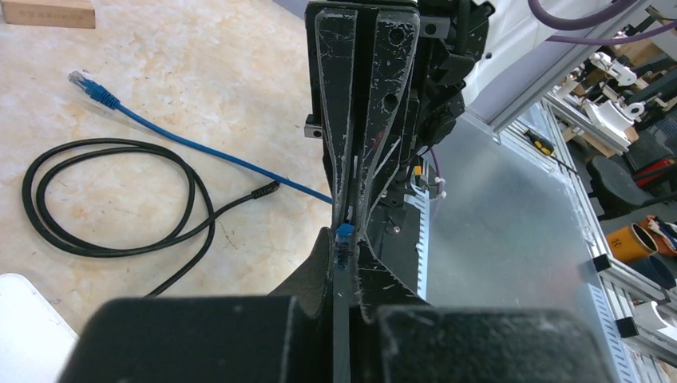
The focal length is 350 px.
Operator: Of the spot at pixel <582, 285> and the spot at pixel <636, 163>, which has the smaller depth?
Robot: Looks like the spot at pixel <582, 285>.
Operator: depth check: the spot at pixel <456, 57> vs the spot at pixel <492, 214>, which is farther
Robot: That's the spot at pixel <492, 214>.
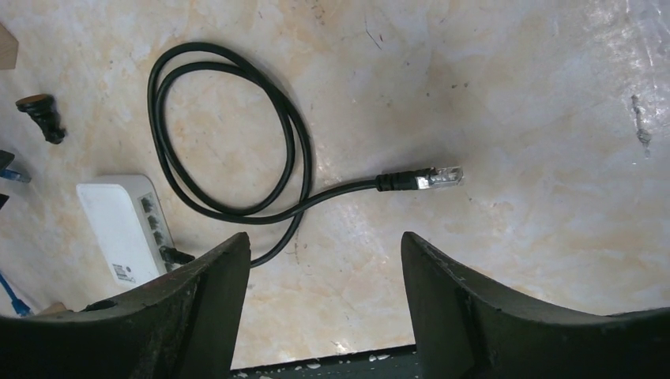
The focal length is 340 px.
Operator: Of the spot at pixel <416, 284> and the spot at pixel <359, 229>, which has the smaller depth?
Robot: Looks like the spot at pixel <416, 284>.
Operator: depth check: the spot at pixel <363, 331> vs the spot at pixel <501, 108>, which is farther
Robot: That's the spot at pixel <363, 331>.
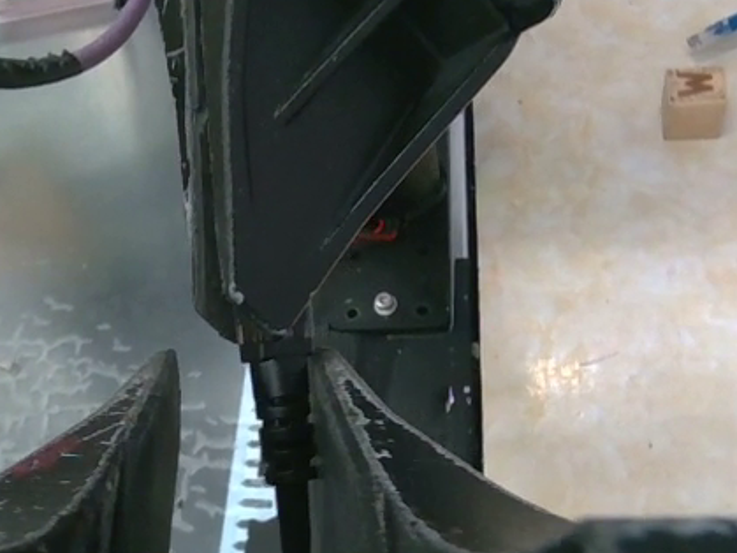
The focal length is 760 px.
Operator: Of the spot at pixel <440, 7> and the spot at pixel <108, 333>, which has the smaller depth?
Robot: Looks like the spot at pixel <440, 7>.
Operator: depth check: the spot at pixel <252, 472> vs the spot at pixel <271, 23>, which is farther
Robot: That's the spot at pixel <252, 472>.
